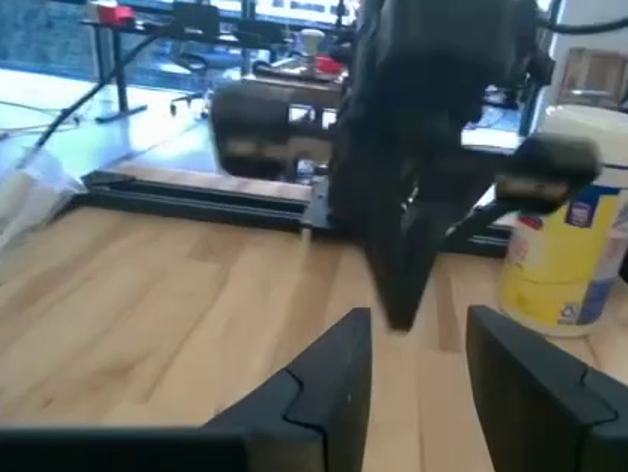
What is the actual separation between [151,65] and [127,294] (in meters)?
4.352

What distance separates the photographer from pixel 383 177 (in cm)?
21.5

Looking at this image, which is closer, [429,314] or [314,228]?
[429,314]

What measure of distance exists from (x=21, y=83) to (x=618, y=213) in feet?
17.178

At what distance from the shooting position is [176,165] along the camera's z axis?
130.30 inches

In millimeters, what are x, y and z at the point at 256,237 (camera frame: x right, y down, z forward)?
(-69, 2, 627)

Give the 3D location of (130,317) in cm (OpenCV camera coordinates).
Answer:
(-16.2, 7.3, 46.1)

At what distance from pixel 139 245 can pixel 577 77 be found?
4.033m

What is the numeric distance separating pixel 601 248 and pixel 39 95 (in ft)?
15.855

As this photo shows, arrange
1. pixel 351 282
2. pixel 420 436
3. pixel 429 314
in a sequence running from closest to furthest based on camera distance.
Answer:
1. pixel 420 436
2. pixel 429 314
3. pixel 351 282

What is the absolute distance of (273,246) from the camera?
60.8 cm

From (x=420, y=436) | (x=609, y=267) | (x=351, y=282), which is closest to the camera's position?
(x=420, y=436)

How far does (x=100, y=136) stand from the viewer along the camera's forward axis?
145.98 inches

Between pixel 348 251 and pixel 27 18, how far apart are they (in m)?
5.001

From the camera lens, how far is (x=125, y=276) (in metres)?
0.524

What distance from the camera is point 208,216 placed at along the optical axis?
662 millimetres

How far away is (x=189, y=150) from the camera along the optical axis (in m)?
3.614

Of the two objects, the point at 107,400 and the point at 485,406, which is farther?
the point at 107,400

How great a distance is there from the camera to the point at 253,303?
1.607 ft

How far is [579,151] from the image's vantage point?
0.718 feet

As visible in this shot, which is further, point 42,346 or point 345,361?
point 42,346

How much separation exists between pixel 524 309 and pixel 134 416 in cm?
35.3

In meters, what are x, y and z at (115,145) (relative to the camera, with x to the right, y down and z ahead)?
(-1.344, -0.619, 3.548)
